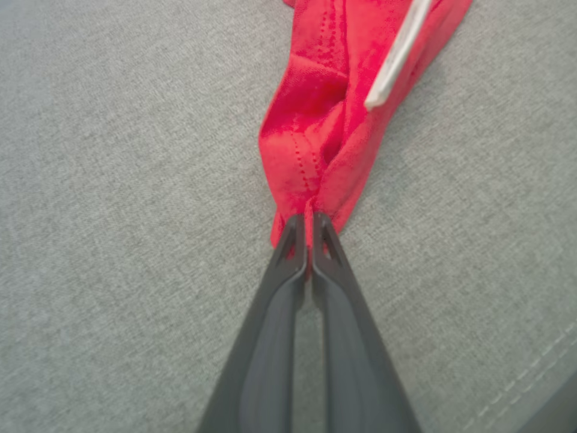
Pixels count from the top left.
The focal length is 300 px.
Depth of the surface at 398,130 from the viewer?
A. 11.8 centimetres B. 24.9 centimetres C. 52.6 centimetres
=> A
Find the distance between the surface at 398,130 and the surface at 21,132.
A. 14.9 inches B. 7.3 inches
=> B
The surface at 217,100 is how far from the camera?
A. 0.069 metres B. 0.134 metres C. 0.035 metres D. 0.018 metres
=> B
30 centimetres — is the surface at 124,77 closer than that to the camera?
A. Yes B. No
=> A
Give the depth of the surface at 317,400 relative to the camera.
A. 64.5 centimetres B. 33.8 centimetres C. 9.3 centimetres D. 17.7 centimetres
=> C
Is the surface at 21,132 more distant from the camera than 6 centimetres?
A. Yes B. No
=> A
